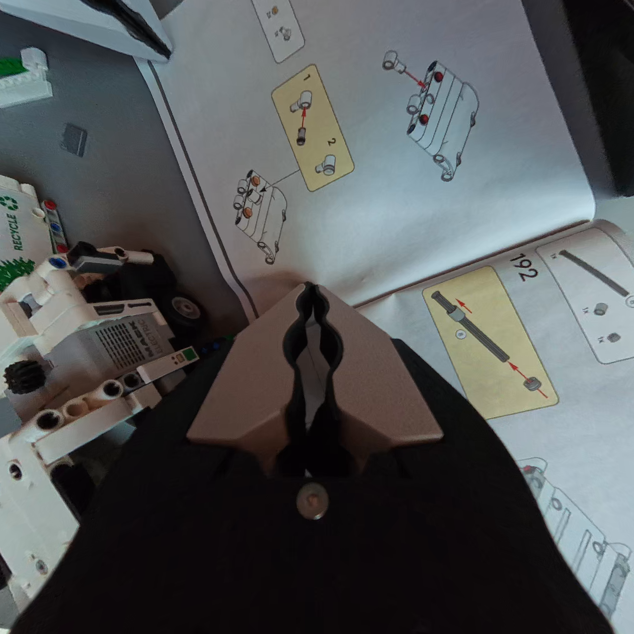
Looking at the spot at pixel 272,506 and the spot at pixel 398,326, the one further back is the spot at pixel 398,326.
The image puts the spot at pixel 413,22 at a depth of 4.8 inches.
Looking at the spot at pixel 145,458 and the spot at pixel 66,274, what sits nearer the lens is the spot at pixel 145,458.
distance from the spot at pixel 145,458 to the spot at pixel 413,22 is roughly 7.7 inches
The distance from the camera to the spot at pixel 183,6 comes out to 5.8 inches.
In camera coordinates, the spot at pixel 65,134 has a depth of 7.0 inches.
